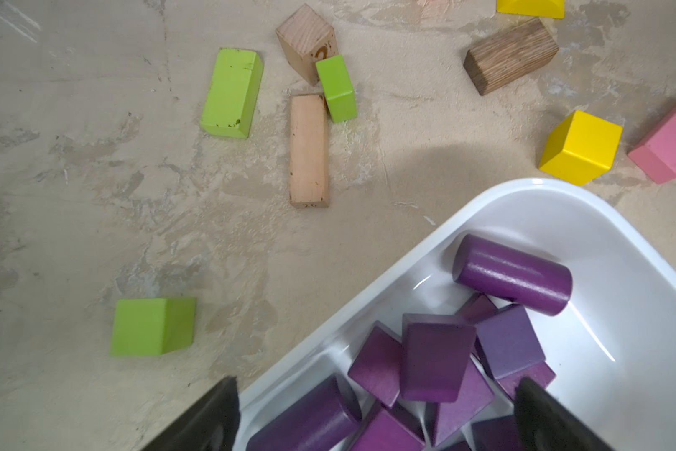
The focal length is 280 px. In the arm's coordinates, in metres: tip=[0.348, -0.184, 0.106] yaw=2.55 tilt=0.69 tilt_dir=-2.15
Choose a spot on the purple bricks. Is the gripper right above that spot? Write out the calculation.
Purple bricks: pixel (436, 356)
Going straight down, the gripper lands at: (379, 354)
Gap right in the picture ≈ 0.027 m
Gap up in the picture ≈ 0.003 m
Picture right, in the arm's axes = (cos(yaw), sin(yaw)) = (cos(2.55), sin(2.55)) = (-0.830, 0.558)
Picture up, in the arm's axes = (-sin(yaw), cos(yaw)) = (-0.558, -0.830)
Move = gap right * picture right + gap up * picture up = 0.027 * (-0.830, 0.558) + 0.003 * (-0.558, -0.830) = (-0.024, 0.013) m
Goal = tip + move = (0.348, -0.184) + (-0.024, 0.013) = (0.324, -0.171) m
Length of the move = sqrt((-0.024)^2 + 0.013^2) = 0.027 m
Lined up (within 0.02 m)? 0.027 >= 0.02, so no
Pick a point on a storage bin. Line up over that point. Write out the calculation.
Storage bin: pixel (641, 335)
Going straight down, the gripper lands at: (379, 354)
Gap right in the picture ≈ 0.139 m
Gap up in the picture ≈ 0.010 m
Picture right, in the arm's axes = (cos(yaw), sin(yaw)) = (cos(2.55), sin(2.55)) = (-0.830, 0.558)
Picture up, in the arm's axes = (-sin(yaw), cos(yaw)) = (-0.558, -0.830)
Move = gap right * picture right + gap up * picture up = 0.139 * (-0.830, 0.558) + 0.010 * (-0.558, -0.830) = (-0.121, 0.069) m
Goal = tip + move = (0.348, -0.184) + (-0.121, 0.069) = (0.227, -0.115) m
Length of the move = sqrt((-0.121)^2 + 0.069^2) = 0.139 m
Lined up already (within 0.02 m)? 0.139 >= 0.02, so no
